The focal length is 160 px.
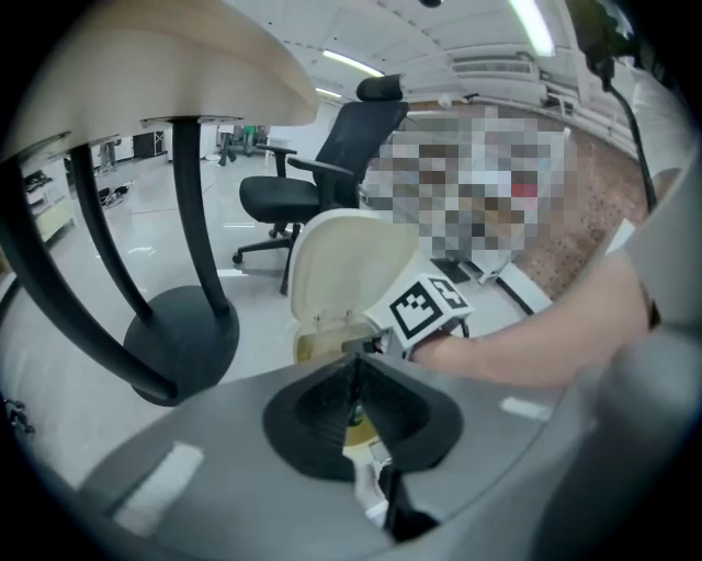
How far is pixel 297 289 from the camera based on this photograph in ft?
0.74

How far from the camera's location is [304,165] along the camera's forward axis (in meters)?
0.41

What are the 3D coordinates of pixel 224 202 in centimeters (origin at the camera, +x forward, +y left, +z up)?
(137.7, 133.0, 77.0)

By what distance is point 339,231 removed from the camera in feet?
0.56

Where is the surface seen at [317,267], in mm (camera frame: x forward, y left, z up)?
(205, 44, 10)

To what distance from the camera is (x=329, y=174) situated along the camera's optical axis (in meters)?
0.48

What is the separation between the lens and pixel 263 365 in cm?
52.1

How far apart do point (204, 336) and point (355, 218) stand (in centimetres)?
71.4

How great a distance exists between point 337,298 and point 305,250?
127 mm

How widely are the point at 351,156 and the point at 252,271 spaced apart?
0.78m

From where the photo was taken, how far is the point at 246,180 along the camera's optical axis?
677 mm

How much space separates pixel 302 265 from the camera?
19.2cm

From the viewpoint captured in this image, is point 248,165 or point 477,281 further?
point 248,165

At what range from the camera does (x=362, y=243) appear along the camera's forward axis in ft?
0.65

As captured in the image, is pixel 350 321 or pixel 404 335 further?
pixel 350 321

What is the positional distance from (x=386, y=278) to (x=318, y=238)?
150mm
